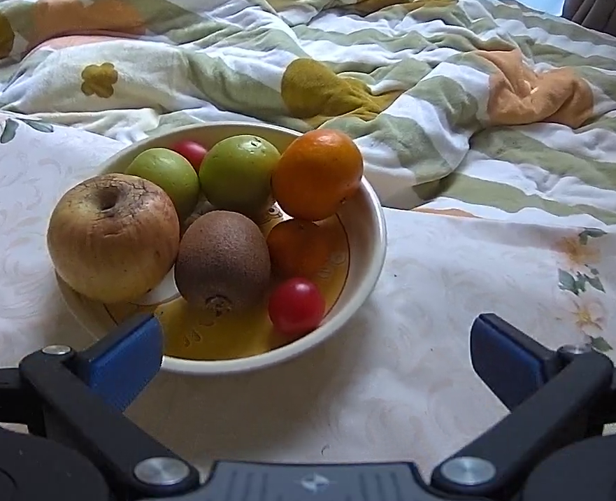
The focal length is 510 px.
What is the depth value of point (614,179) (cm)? 66.1 cm
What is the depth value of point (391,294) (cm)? 31.2 cm
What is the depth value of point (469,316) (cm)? 30.2 cm
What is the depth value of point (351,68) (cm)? 83.5 cm
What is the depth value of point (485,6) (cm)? 102.3 cm
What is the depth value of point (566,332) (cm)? 29.1 cm
